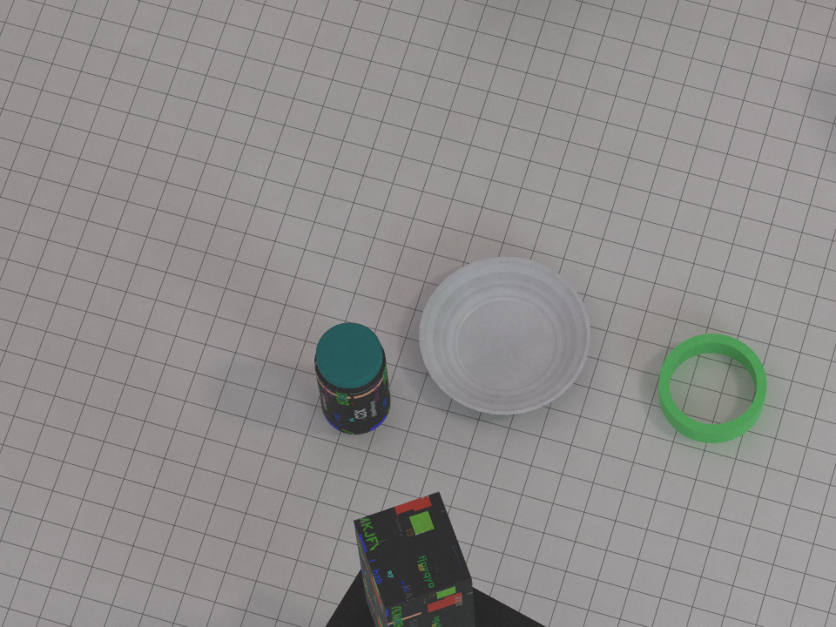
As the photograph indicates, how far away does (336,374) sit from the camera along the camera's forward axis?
9.539ft

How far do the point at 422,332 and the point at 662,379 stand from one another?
0.694 feet

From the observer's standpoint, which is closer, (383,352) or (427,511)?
(427,511)

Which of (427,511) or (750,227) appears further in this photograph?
(750,227)

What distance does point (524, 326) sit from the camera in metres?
3.044

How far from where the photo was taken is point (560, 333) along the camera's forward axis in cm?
303.6

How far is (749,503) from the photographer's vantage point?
2977mm

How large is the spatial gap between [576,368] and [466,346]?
101 mm

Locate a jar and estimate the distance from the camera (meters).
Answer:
(352,378), 2.905 meters

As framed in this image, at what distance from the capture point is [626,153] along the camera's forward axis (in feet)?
10.205

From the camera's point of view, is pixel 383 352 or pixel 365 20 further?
pixel 365 20

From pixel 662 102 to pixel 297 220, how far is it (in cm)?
34.5

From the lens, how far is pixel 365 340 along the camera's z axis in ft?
9.575

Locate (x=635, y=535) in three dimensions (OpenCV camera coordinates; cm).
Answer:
(18.5, 19.0, 297.0)

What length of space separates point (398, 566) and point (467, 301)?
1.574 ft

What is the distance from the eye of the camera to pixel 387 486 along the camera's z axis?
2996 millimetres

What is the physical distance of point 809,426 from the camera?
300.3 centimetres

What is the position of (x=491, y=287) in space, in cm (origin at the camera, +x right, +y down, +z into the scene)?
(6.5, -2.3, 305.4)
